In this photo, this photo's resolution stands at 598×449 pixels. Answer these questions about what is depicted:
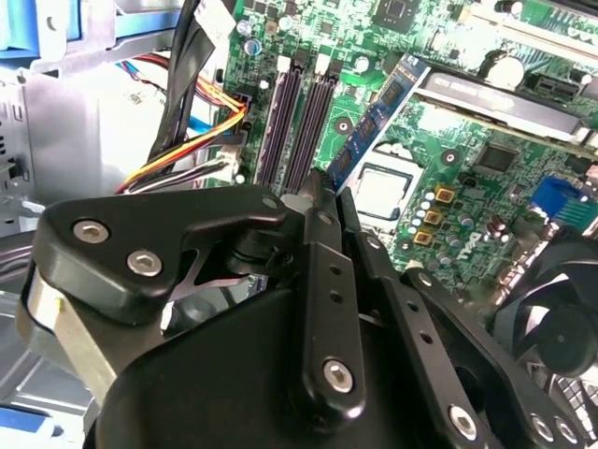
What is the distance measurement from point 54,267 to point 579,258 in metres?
0.238

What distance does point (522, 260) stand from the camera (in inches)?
11.00

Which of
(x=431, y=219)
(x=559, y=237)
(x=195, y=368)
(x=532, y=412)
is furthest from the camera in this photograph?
(x=431, y=219)

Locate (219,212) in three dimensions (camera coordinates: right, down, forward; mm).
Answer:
(-21, -2, 100)

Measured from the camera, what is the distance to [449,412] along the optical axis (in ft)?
0.220

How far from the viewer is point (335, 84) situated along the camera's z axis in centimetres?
22.0

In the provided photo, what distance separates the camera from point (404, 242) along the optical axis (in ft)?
0.932

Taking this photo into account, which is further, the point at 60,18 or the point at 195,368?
the point at 60,18

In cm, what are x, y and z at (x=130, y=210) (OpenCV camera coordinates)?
(-3.8, -0.2, 8.4)

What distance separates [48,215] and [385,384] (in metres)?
0.077

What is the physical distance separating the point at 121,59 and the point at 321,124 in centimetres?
12.7

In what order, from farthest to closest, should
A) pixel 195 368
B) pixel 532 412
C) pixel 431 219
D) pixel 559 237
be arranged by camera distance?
pixel 431 219 > pixel 559 237 > pixel 532 412 > pixel 195 368

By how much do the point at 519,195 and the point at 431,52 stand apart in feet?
0.396

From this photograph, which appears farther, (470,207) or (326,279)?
(470,207)

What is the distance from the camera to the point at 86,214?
0.077 metres

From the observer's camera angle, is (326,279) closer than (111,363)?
No

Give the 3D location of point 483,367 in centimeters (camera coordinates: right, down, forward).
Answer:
(4.9, 3.9, 9.7)

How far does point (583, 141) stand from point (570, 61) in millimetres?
73

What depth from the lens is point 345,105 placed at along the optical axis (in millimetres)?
234

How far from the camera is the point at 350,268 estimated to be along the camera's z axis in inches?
3.95

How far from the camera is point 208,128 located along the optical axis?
210 millimetres

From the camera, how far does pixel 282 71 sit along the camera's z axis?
0.680 feet
